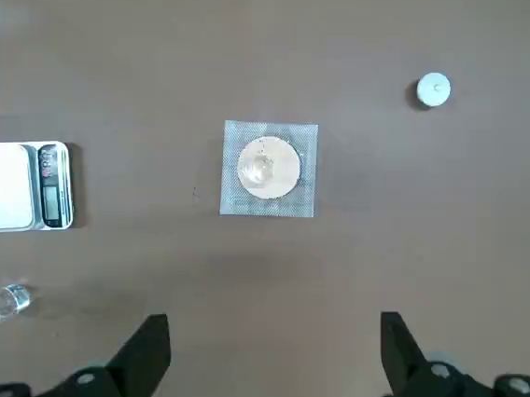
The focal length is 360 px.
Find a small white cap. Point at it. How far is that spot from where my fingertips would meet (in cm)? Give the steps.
Where the fingertips would meet: at (278, 315), depth ≈ 15.6 cm
Small white cap: at (432, 87), depth ≈ 56.2 cm
Ahead = object depth − fingertip depth = 56.2 − 15.6 = 40.6 cm
Right of the fingertips ≈ 21.9 cm
Down from the fingertips ≈ -21.4 cm
Straight-line distance = √(ahead² + right² + down²) = √(40.6² + 21.9² + (-21.4)²) = 50.9 cm
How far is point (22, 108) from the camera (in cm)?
61.2
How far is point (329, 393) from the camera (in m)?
0.625
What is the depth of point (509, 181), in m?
0.593
